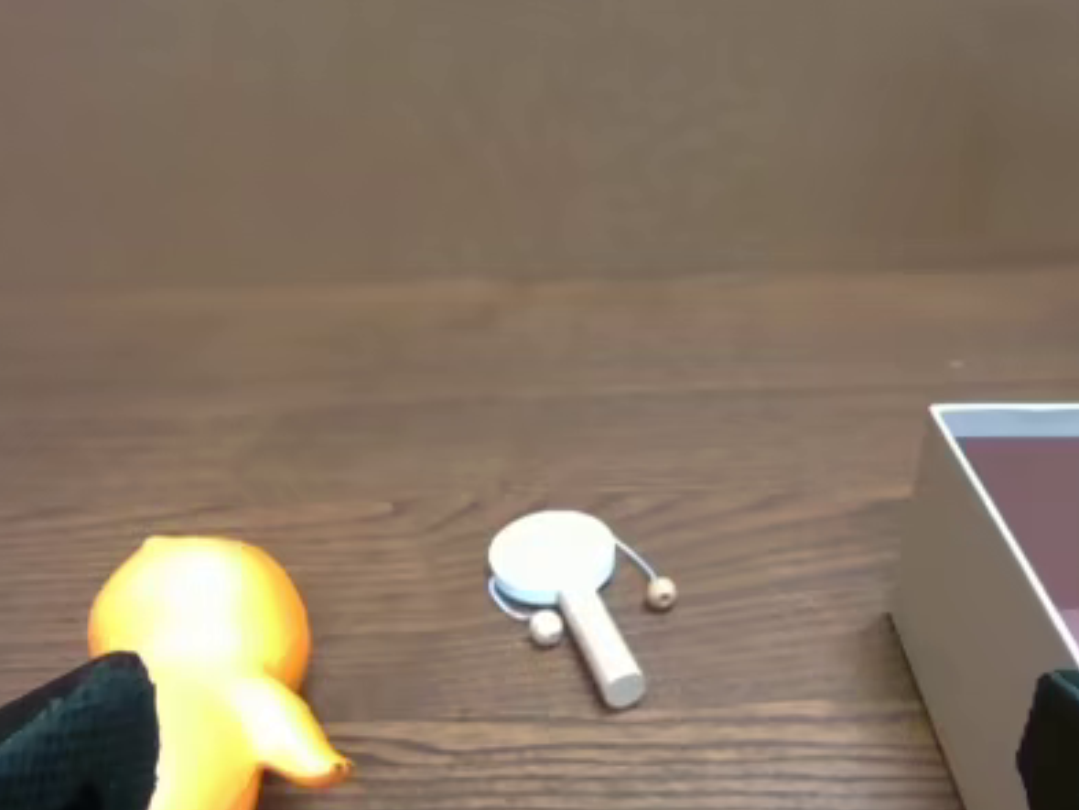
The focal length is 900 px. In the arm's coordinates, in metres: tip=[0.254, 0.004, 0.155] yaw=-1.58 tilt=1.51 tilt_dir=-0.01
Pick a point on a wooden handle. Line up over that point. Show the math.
Wooden handle: pixel (608, 657)
Where the gripper would land: below the image
Offset right in the image ≈ 0.003 m
Offset up in the image ≈ 0.148 m
Image right, in the arm's axes = (cos(yaw), sin(yaw)) = (cos(-1.58), sin(-1.58)) = (-0.009, -1.000)
Image up, in the arm's axes = (-sin(yaw), cos(yaw)) = (1.000, -0.009)
Move = offset right × image right + offset up × image up = 0.003 × (-0.009, -1.000) + 0.148 × (1.000, -0.009) = (0.148, -0.004) m
New position = tip + move = (0.254, 0.004) + (0.148, -0.004) = (0.402, 0.000) m
Distance to move = √(0.148² + (-0.004)²) = 0.148 m
Already lined up (within 0.02 m)? 0.148 ≥ 0.02, so no
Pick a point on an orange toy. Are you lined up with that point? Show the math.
Orange toy: pixel (199, 605)
Where the gripper would land: below the image
Offset right in the image ≈ -0.118 m
Offset up in the image ≈ 0.129 m
Image right, in the arm's axes = (cos(yaw), sin(yaw)) = (cos(-1.58), sin(-1.58)) = (-0.009, -1.000)
Image up, in the arm's axes = (-sin(yaw), cos(yaw)) = (1.000, -0.009)
Move = offset right × image right + offset up × image up = -0.118 × (-0.009, -1.000) + 0.129 × (1.000, -0.009) = (0.130, 0.117) m
New position = tip + move = (0.254, 0.004) + (0.130, 0.117) = (0.384, 0.121) m
Distance to move = √(0.130² + 0.117²) = 0.175 m
Lined up (within 0.02 m)? 0.175 ≥ 0.02, so no
